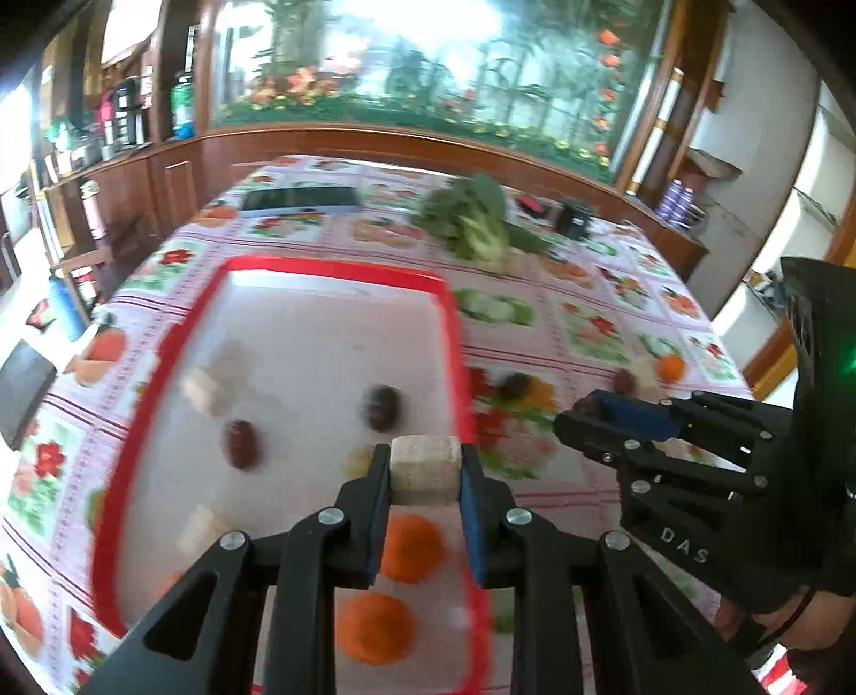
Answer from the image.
Does the dark fruit near (381, 406) have to move farther from or closer to the camera to get to the small orange near (670, 365)?
Farther.
Does the small orange near (670, 365) need to be pushed right or left to be horizontally centred in the photo?
Left.
In the frame, is the red-rimmed white tray near (304, 334) to the right or to the left of the small orange near (670, 365)?
Left.
In camera terms, the target is the small orange near (670, 365): what left/right, up/down and forward/back move should the fruit-print cloth near (566, 322) make to get there? I need it in cm.
12 cm to the right, 4 cm down, 3 cm back.
